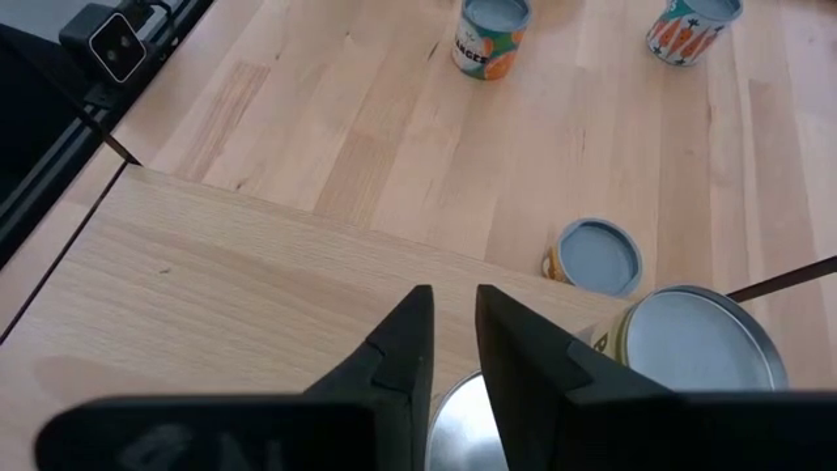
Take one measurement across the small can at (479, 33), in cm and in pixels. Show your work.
Real span ≈ 5.7 cm
Endpoints: (458, 29), (519, 43)
Apparent span = √((519 − 458)² + (43 − 29)²) = 63 px
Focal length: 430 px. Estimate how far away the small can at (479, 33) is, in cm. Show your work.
Distance = focal length × real span ÷ apparent span = 430 × 5.7 ÷ 63 = 38.9 cm
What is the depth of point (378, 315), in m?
0.264
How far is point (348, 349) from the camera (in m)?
0.253
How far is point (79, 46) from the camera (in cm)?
32.3
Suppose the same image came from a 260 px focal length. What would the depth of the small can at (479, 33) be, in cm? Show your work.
Distance = focal length × real span ÷ apparent span = 260 × 5.7 ÷ 63 = 23.5 cm
